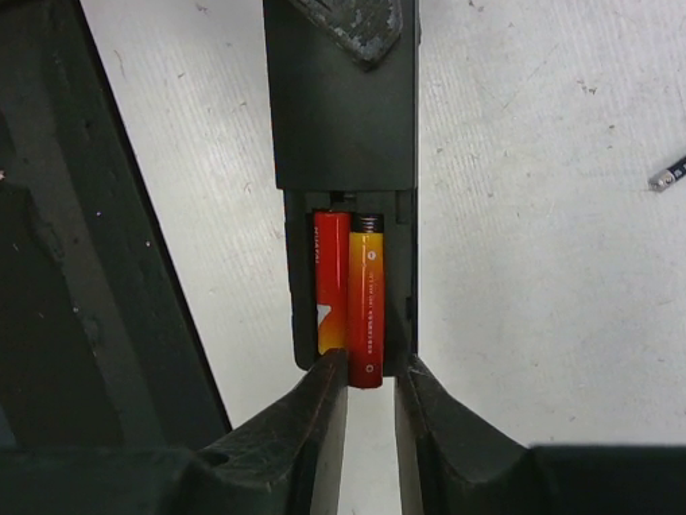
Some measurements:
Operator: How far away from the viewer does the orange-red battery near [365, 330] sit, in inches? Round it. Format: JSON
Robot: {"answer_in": 6}
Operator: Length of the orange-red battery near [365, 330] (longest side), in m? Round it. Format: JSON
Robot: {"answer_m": 0.05}
